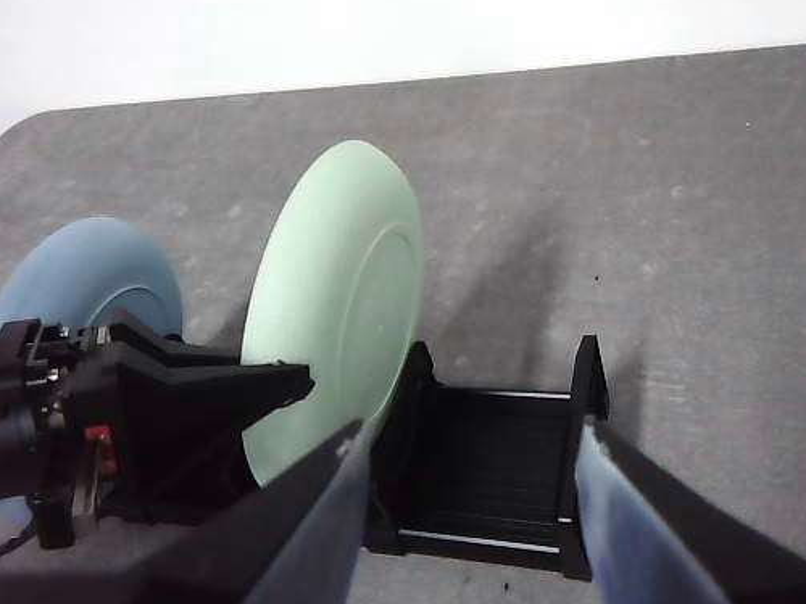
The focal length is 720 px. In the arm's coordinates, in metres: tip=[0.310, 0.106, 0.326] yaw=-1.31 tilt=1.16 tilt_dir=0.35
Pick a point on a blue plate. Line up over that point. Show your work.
Blue plate: at (84, 292)
Spot straight below the gripper: below the image
Offset right in the image ≈ -0.252 m
Offset up in the image ≈ 0.217 m
Image right, in the arm's axes = (cos(yaw), sin(yaw)) = (cos(-1.31), sin(-1.31)) = (0.258, -0.966)
Image up, in the arm's axes = (-sin(yaw), cos(yaw)) = (0.966, 0.258)
Move = offset right · image right + offset up · image up = -0.252 · (0.258, -0.966) + 0.217 · (0.966, 0.258) = (0.145, 0.299) m
Goal = tip + move = (0.310, 0.106) + (0.145, 0.299) = (0.455, 0.405) m
Distance to move = √(0.145² + 0.299²) = 0.332 m
Lined up before the move (within 0.02 m)? 0.332 ≥ 0.02, so no
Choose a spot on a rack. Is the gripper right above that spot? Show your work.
Rack: at (495, 469)
Spot straight below the gripper: below the image
Offset right in the image ≈ -0.044 m
Offset up in the image ≈ 0.176 m
Image right, in the arm's axes = (cos(yaw), sin(yaw)) = (cos(-1.31), sin(-1.31)) = (0.258, -0.966)
Image up, in the arm's axes = (-sin(yaw), cos(yaw)) = (0.966, 0.258)
Move = offset right · image right + offset up · image up = -0.044 · (0.258, -0.966) + 0.176 · (0.966, 0.258) = (0.159, 0.088) m
Goal = tip + move = (0.310, 0.106) + (0.159, 0.088) = (0.469, 0.194) m
Distance to move = √(0.159² + 0.088²) = 0.182 m
Lined up (within 0.02 m)? 0.182 ≥ 0.02, so no
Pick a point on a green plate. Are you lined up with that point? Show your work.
Green plate: at (336, 332)
Spot straight below the gripper: below the image
Offset right in the image ≈ -0.090 m
Offset up in the image ≈ 0.151 m
Image right, in the arm's axes = (cos(yaw), sin(yaw)) = (cos(-1.31), sin(-1.31)) = (0.258, -0.966)
Image up, in the arm's axes = (-sin(yaw), cos(yaw)) = (0.966, 0.258)
Move = offset right · image right + offset up · image up = -0.090 · (0.258, -0.966) + 0.151 · (0.966, 0.258) = (0.123, 0.126) m
Goal = tip + move = (0.310, 0.106) + (0.123, 0.126) = (0.433, 0.232) m
Distance to move = √(0.123² + 0.126²) = 0.176 m
Lined up (within 0.02 m)? 0.176 ≥ 0.02, so no
